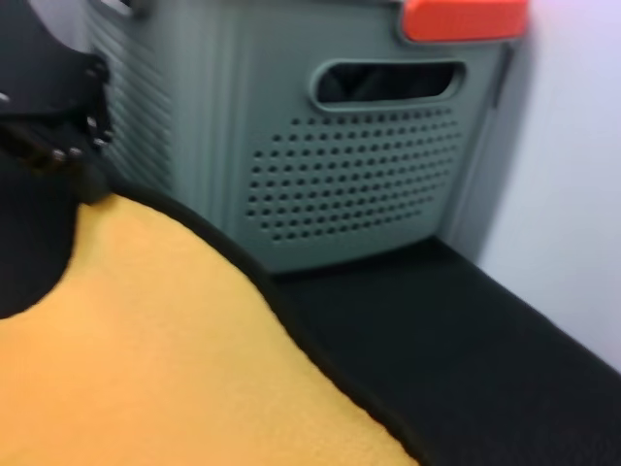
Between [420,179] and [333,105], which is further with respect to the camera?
[420,179]

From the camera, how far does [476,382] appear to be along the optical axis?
1.162ft

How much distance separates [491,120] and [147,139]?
0.251 m

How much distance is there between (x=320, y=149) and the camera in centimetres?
36.5

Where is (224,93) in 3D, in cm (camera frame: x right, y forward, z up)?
(-5.1, 32.2, 7.7)

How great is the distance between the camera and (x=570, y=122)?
393 millimetres

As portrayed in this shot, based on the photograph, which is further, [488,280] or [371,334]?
[488,280]

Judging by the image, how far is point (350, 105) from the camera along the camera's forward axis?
35.2 centimetres

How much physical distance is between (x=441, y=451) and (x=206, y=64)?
23.8 centimetres

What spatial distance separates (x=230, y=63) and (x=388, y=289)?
19.6 cm

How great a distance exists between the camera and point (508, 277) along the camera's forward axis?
456 millimetres

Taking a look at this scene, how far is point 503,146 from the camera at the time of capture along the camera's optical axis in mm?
442

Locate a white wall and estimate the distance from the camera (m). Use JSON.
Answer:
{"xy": [572, 194], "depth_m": 0.399}

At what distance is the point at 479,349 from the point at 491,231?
117 millimetres

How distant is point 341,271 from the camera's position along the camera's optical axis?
431mm

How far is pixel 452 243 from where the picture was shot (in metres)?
0.505

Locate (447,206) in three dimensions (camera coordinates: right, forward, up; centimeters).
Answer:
(10.7, 48.1, 2.3)
